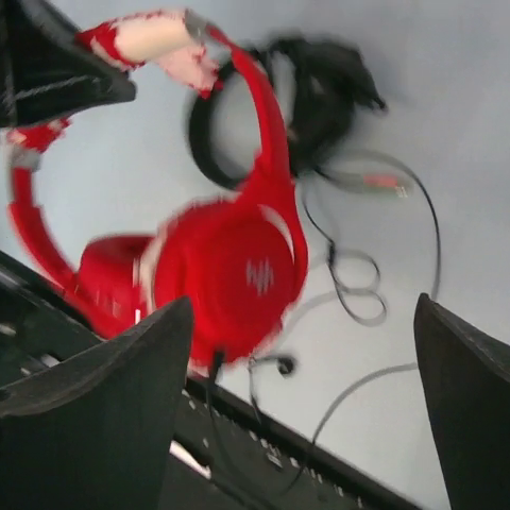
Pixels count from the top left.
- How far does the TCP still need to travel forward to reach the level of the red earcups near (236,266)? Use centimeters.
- About 4.2 centimeters
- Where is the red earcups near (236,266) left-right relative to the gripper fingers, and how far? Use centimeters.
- 3.0 centimeters to the left
